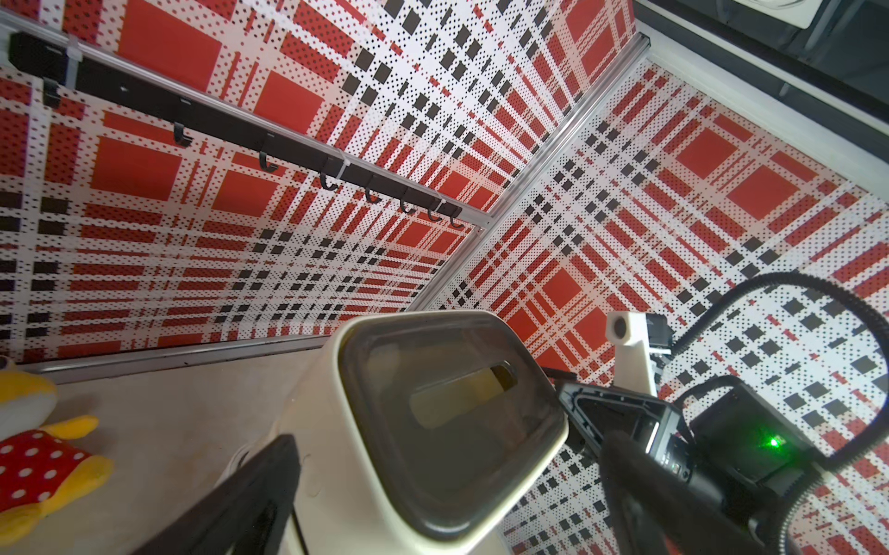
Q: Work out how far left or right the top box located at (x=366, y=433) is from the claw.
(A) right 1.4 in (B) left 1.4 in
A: (B)
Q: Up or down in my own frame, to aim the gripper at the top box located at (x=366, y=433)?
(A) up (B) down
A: (B)
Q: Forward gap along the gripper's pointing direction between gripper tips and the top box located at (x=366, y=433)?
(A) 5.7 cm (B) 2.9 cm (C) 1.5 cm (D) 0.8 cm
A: (B)
